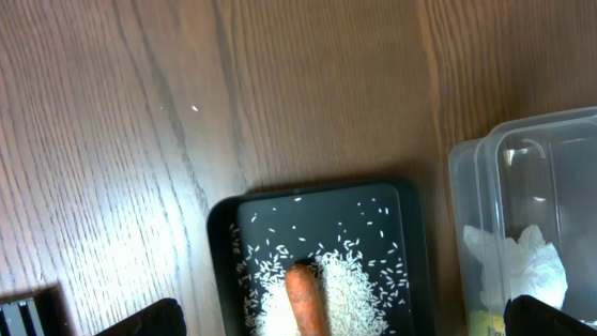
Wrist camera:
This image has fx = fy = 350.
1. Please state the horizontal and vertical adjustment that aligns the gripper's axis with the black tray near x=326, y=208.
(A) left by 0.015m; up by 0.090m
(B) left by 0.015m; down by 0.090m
(B) left by 0.015m; down by 0.090m
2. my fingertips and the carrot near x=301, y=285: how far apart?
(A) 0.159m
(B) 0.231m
(B) 0.231m
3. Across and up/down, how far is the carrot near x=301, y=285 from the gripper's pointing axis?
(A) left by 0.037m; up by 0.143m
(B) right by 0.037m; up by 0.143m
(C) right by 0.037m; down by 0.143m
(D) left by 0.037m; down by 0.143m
(D) left by 0.037m; down by 0.143m
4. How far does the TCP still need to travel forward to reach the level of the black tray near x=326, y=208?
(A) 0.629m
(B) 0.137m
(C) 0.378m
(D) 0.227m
(D) 0.227m
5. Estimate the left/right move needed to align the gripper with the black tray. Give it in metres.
Left by 0.015m.
